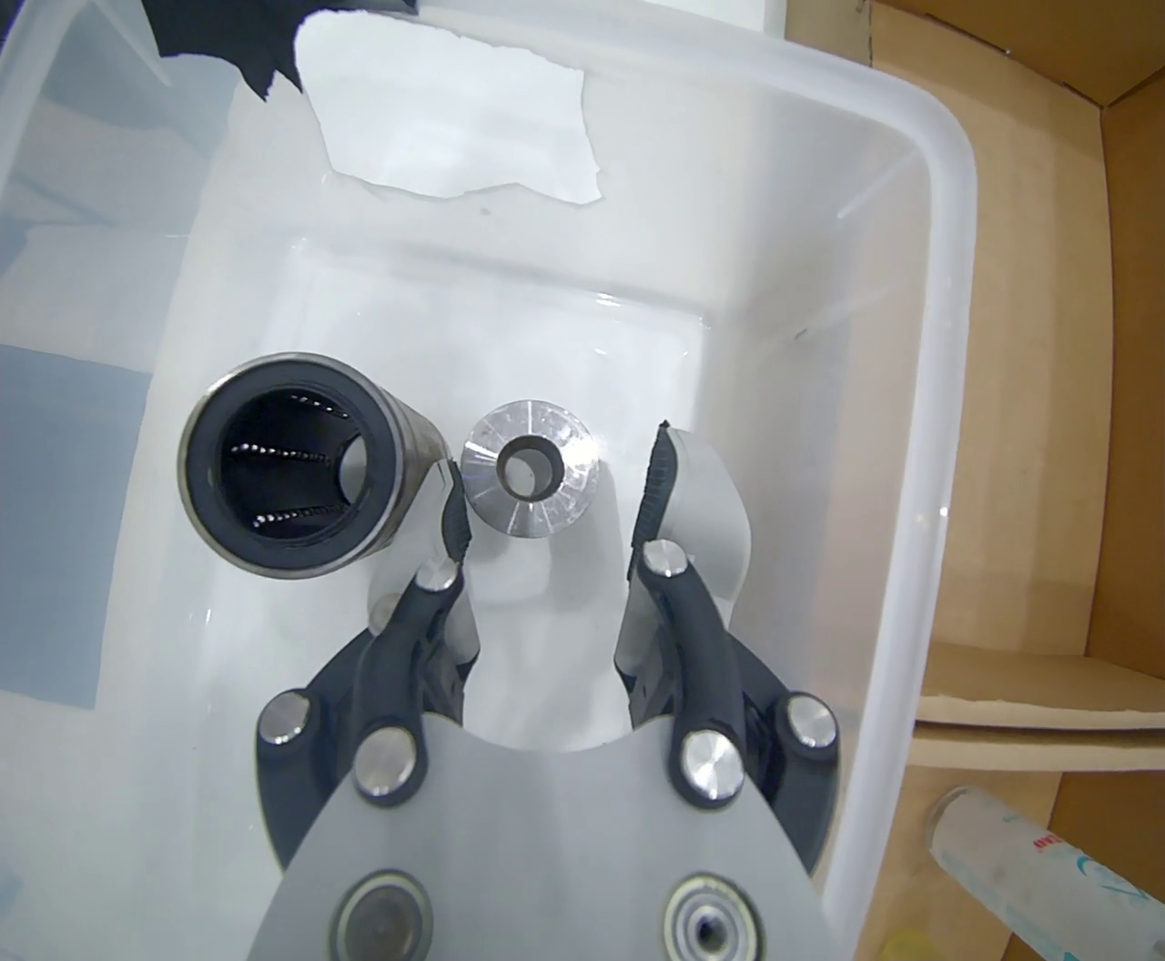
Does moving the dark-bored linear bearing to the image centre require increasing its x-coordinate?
yes
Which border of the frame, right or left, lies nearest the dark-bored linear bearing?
left
